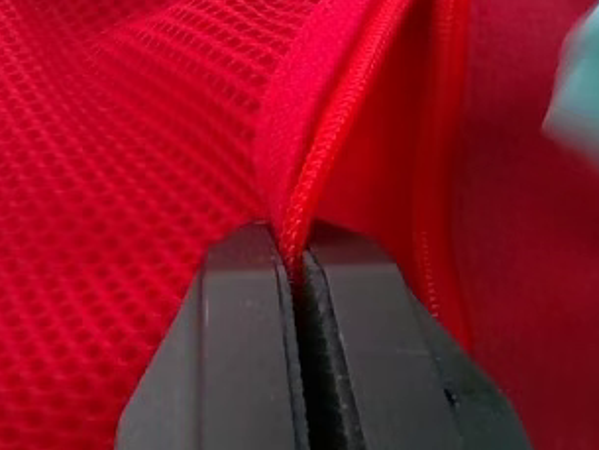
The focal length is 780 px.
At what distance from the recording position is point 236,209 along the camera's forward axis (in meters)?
0.116

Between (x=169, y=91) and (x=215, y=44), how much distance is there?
12 mm

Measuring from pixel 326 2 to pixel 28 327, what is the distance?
2.85 inches

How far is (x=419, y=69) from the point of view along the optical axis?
121mm

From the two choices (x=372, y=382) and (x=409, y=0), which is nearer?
(x=372, y=382)

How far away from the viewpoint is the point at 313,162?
0.320ft

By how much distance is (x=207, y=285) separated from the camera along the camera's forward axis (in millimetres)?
74

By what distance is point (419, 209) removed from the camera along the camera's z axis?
0.373 feet

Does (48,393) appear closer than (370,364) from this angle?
No

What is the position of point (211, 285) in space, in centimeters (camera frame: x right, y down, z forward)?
(-0.9, 0.6, 7.4)

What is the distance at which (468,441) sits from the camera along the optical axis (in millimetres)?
63

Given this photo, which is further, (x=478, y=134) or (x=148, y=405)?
(x=478, y=134)

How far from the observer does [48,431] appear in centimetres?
10.0

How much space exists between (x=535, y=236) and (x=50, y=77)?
9.4cm

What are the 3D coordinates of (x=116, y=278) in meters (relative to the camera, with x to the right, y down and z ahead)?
(-0.027, 0.008, 0.114)

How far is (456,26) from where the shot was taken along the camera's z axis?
4.86 inches

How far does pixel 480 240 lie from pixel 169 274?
0.149 feet

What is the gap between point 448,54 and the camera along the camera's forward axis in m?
0.122

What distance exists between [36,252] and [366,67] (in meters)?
0.058

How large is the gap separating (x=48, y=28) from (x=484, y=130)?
0.093 meters

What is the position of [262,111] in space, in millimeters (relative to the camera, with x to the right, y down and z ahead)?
(-6, -18, 123)
